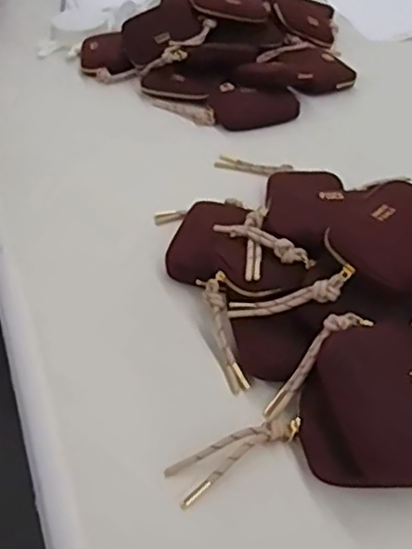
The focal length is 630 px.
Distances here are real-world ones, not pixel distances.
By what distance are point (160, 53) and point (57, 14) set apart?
11.37 inches

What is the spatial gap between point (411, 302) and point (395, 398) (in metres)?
0.09

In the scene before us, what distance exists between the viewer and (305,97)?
0.85 metres

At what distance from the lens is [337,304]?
0.51 metres

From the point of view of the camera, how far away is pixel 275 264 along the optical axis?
54.8 centimetres

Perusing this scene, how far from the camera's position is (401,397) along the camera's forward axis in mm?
457

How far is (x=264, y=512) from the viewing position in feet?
1.55

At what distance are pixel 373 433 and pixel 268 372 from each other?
0.10 meters

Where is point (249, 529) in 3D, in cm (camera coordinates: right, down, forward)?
(3.0, 18.5, 46.9)

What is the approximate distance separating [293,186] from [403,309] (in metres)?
0.21

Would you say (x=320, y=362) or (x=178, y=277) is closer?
(x=320, y=362)

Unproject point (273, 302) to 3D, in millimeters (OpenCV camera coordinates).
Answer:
(55, 23, 532)

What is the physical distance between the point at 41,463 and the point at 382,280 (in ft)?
0.99

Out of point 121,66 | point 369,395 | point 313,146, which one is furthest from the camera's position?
point 121,66

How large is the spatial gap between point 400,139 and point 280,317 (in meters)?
0.43

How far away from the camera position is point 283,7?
92.3 cm

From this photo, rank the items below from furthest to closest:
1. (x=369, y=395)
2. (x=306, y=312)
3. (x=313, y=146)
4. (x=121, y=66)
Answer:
(x=121, y=66) → (x=313, y=146) → (x=306, y=312) → (x=369, y=395)

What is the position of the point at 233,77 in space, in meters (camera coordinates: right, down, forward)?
(0.037, -0.268, 0.844)

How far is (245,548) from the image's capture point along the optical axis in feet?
1.53

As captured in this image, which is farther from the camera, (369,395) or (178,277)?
(178,277)

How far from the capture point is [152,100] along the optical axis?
0.85 m

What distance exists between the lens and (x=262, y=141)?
797 millimetres

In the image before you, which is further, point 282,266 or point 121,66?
point 121,66
